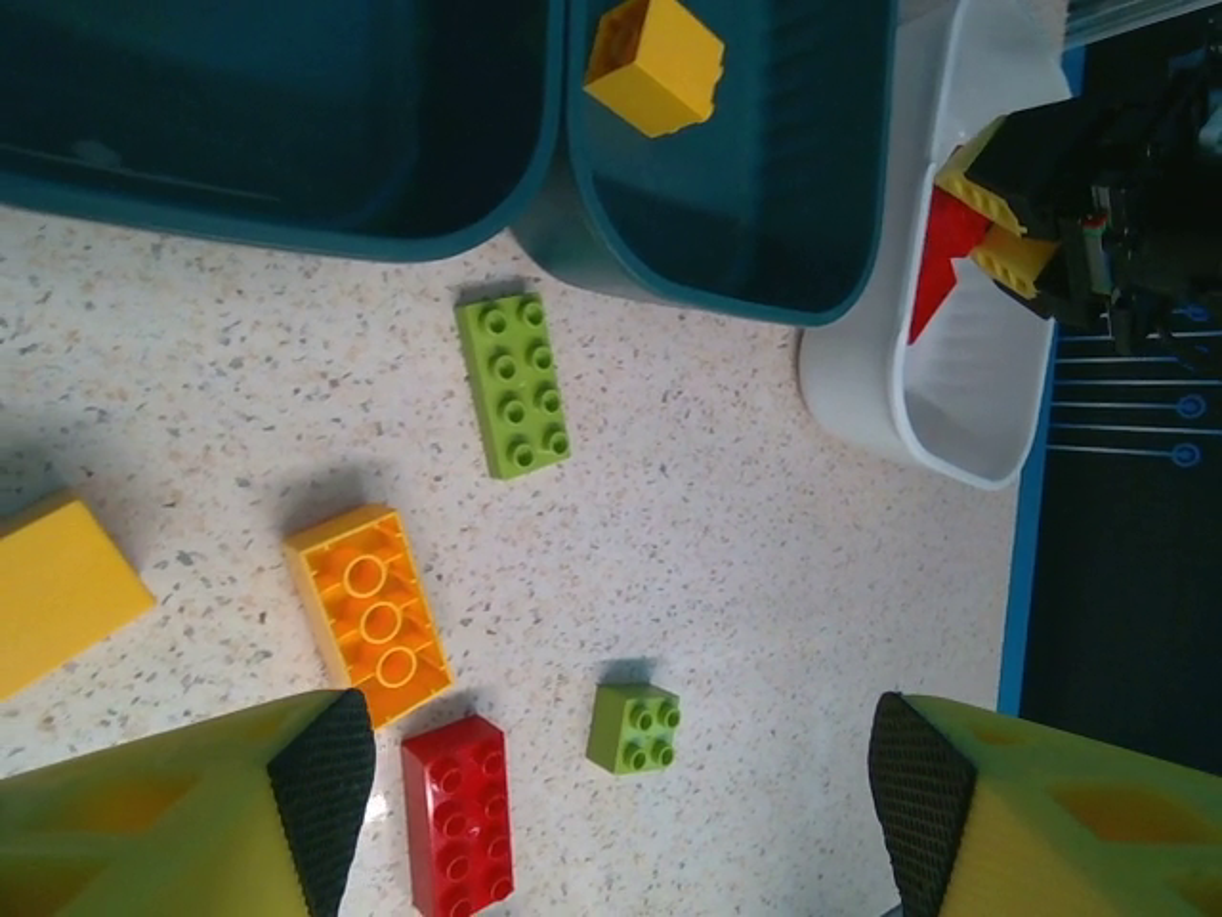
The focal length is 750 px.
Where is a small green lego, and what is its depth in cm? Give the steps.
Position in the image: (632, 728)
Endpoints: (627, 774), (641, 682)
Size in pixels = sqrt((641 - 627)^2 + (774 - 682)^2) = 93 px
Actual size: about 3.8 cm
Distance = focal length * actual size / size in pixels = 750 * 3.8 / 93 = 30.6 cm
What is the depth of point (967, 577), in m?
0.53
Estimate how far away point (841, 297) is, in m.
0.30
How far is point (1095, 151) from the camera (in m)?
0.29
